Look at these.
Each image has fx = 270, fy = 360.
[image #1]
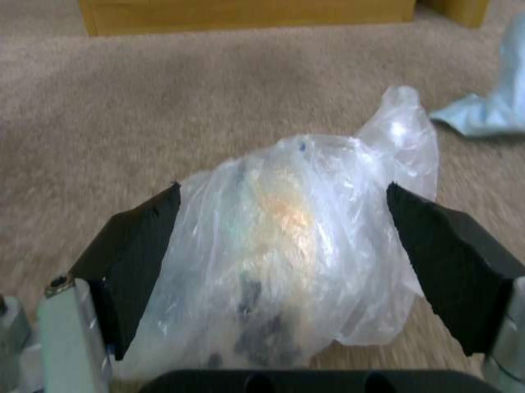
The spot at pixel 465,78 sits 330 mm from the camera.
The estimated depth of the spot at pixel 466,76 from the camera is 335 mm.
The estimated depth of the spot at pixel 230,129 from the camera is 267 mm.
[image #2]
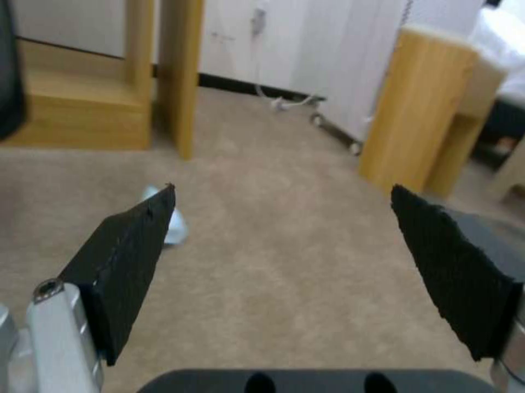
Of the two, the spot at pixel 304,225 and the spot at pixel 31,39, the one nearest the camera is the spot at pixel 304,225.
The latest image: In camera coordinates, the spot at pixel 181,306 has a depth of 397 mm.
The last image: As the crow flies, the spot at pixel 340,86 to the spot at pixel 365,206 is 607 mm.
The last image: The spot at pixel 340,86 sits 1251 mm from the camera.
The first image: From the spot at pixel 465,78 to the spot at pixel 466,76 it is 8 mm.
